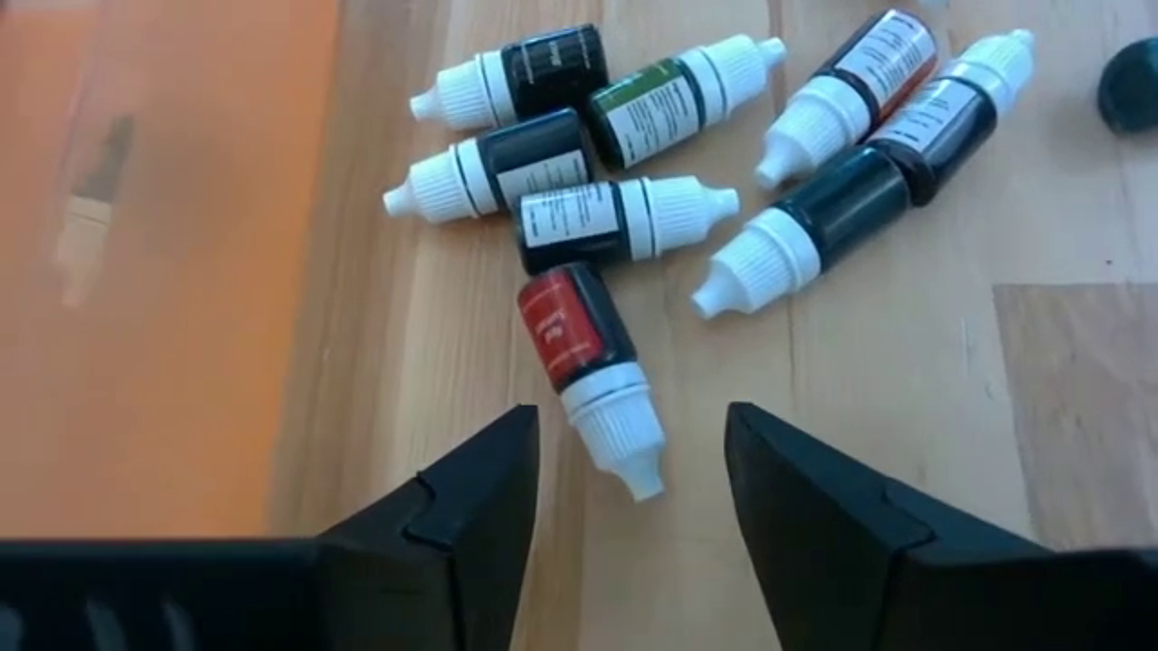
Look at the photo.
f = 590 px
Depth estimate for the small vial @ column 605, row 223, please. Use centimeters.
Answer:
About 12.1cm.
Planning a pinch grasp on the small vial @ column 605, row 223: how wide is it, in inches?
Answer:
That'd be about 0.6in.
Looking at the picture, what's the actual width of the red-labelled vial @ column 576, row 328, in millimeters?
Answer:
Something like 16mm.
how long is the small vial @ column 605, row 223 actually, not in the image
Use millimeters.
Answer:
That's around 48mm.
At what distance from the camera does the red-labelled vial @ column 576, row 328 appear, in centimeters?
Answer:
About 11.5cm.
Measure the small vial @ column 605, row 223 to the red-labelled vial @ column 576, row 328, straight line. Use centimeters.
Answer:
Approximately 2.3cm.
